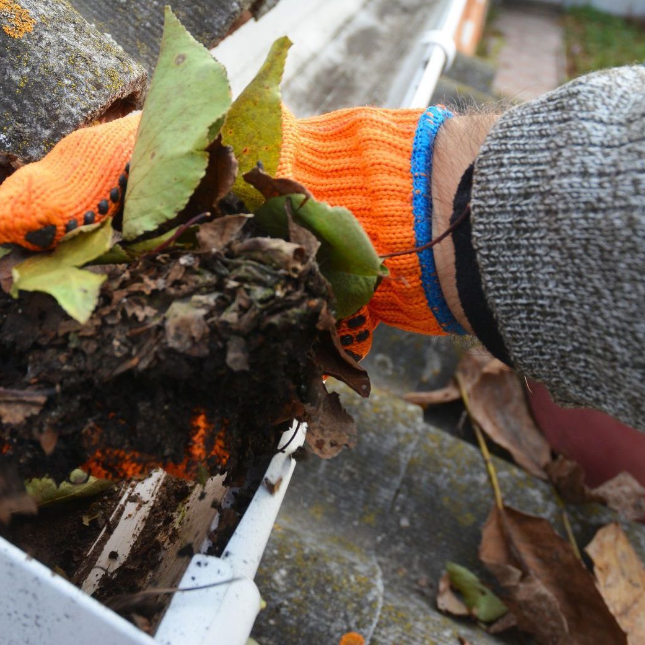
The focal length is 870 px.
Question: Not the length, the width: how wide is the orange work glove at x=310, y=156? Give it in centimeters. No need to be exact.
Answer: 10 cm

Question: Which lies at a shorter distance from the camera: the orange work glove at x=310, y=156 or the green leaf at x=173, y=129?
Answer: the green leaf

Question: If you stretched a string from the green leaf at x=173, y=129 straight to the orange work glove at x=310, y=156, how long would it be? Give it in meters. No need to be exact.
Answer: 0.09 m

